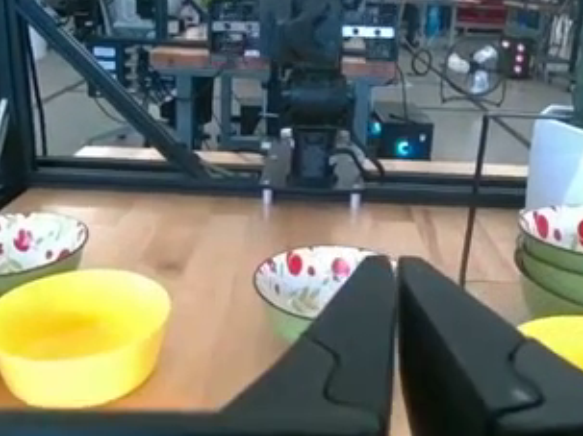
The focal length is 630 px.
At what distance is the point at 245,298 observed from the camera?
54.6cm

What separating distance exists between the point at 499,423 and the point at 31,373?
38.5 cm

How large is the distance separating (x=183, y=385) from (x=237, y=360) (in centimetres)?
4.6

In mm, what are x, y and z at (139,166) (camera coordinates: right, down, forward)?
(-197, -69, 823)

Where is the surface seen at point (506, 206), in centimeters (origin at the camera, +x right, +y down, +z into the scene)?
(27.3, -1.5, 76.5)

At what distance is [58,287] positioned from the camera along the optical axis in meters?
0.484

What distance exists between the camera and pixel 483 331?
0.243ft

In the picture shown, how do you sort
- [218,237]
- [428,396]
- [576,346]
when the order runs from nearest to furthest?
[428,396] < [576,346] < [218,237]

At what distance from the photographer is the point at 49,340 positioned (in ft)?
1.556

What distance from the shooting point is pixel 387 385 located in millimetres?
63

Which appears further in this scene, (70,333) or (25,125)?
(25,125)

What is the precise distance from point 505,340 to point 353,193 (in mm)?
700

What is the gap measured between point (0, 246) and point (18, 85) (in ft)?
0.861

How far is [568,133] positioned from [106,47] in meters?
1.630

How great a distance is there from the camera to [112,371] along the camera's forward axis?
403 millimetres

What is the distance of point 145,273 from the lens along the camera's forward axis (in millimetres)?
587

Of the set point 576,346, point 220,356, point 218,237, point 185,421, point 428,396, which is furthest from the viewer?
point 218,237

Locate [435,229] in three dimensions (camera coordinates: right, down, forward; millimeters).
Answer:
(165, 12, 697)

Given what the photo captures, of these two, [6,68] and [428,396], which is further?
[6,68]

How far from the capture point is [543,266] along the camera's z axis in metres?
0.370

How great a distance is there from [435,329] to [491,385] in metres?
0.015

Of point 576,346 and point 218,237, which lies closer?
point 576,346

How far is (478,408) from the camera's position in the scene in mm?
62
